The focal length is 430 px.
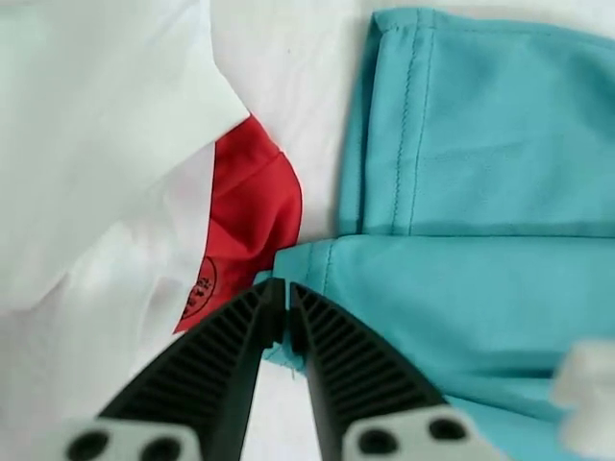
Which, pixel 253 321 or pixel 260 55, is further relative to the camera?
pixel 260 55

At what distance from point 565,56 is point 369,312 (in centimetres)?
12.0

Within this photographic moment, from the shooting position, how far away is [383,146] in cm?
16.3

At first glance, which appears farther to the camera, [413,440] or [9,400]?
[9,400]

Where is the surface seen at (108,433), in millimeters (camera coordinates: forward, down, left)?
(73, 34, 34)

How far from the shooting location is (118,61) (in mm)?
123

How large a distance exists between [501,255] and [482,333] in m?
0.030

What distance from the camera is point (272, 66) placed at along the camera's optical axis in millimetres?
161

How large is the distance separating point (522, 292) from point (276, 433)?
4.74 inches

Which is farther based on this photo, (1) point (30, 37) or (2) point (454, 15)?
(2) point (454, 15)

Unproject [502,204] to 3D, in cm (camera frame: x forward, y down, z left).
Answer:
(17.4, -1.1, -7.8)

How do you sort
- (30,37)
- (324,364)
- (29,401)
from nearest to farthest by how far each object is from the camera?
1. (324,364)
2. (30,37)
3. (29,401)

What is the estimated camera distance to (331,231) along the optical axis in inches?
6.91

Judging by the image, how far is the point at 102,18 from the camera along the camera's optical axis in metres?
0.121

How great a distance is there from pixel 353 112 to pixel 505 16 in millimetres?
66

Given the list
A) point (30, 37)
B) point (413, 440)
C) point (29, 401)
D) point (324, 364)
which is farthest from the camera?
point (29, 401)

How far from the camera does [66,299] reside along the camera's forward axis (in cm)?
13.3

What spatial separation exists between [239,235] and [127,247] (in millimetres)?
38

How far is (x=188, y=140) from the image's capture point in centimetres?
13.5

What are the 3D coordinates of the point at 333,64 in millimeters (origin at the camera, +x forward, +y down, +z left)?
(162, -62, -10)

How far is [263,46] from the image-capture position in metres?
0.159

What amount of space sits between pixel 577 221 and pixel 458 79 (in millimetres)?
77

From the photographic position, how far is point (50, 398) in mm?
142
